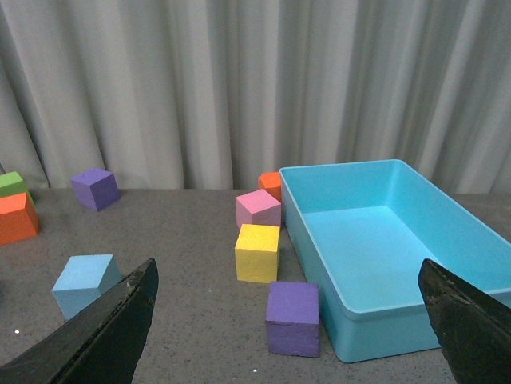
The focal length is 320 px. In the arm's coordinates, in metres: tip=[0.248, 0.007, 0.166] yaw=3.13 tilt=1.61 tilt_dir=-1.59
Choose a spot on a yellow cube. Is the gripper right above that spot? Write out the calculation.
Yellow cube: at (256, 250)
Spot straight below the gripper: below the image
Error right in the image ~ -0.013 m
Error up in the image ~ 0.263 m
Image right, in the arm's axes = (cos(yaw), sin(yaw)) = (cos(3.13), sin(3.13)) = (-1.000, 0.012)
Image up, in the arm's axes = (-sin(yaw), cos(yaw)) = (-0.012, -1.000)
Move = error right * image right + error up * image up = -0.013 * (-1.000, 0.012) + 0.263 * (-0.012, -1.000) = (0.010, -0.263) m
Target = tip + move = (0.248, 0.007) + (0.010, -0.263) = (0.258, -0.256) m
Distance to move = sqrt(0.010**2 + (-0.263)**2) = 0.263 m
Lined up (within 0.02 m)? 0.263 >= 0.02, so no
